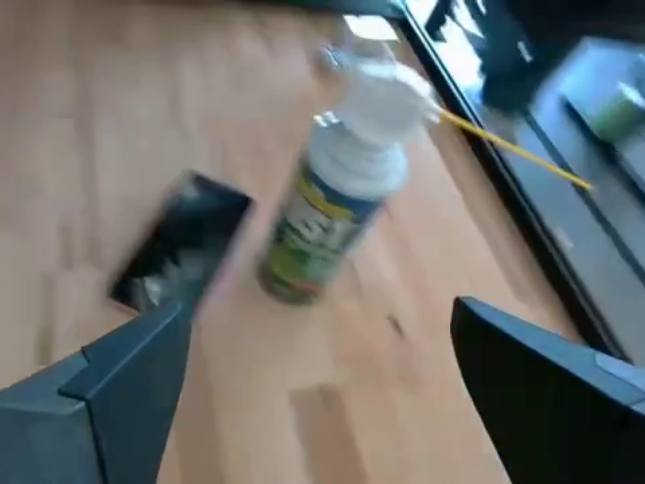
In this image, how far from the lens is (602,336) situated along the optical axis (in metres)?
0.45

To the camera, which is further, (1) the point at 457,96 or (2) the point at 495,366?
(1) the point at 457,96

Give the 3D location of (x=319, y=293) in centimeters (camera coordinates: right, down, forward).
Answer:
(-0.4, 4.4, 37.1)

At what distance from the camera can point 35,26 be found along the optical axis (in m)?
0.46

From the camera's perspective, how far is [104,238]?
358mm

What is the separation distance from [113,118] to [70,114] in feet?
0.13

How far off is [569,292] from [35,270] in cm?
50.9

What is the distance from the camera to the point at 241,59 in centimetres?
53.8

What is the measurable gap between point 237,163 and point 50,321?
22.9 cm

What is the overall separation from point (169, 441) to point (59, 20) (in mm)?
482

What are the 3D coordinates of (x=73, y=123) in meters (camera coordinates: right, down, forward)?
(-0.248, -0.118, 0.412)

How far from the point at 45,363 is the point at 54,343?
0.01 m

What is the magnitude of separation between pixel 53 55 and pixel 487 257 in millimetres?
519

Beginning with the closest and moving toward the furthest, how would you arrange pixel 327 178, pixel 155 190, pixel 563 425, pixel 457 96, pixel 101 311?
pixel 563 425, pixel 327 178, pixel 101 311, pixel 155 190, pixel 457 96

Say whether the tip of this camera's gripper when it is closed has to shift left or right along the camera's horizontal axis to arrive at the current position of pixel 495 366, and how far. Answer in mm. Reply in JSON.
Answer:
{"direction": "right", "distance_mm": 32}

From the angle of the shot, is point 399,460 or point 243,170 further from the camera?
point 243,170

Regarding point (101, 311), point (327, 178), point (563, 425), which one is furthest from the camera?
point (101, 311)

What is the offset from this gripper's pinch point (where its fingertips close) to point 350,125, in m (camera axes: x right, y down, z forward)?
(0.013, -0.083, 0.132)

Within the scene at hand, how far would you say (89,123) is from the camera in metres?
0.42

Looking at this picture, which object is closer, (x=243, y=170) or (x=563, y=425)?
(x=563, y=425)

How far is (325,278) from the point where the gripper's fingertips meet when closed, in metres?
0.23

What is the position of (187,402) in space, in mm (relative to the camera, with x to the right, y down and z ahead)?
(-98, 116, 306)

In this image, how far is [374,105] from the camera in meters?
0.23

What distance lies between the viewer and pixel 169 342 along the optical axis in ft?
0.28

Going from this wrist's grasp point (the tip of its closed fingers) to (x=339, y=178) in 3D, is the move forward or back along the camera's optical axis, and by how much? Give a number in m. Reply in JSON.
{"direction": "forward", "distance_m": 0.148}

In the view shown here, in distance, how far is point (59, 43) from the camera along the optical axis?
461 millimetres

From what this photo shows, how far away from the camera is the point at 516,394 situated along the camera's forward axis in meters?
0.08
